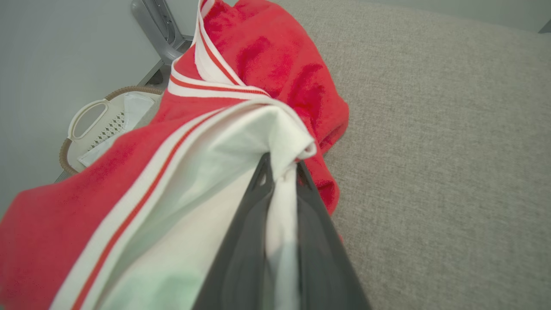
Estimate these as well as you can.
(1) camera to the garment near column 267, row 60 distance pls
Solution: 160 mm
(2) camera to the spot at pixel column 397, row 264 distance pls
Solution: 111 mm
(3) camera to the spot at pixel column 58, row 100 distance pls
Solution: 415 mm
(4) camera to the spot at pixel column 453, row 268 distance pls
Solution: 106 mm
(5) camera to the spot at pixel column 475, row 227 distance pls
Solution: 114 mm
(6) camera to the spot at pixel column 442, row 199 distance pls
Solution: 125 mm
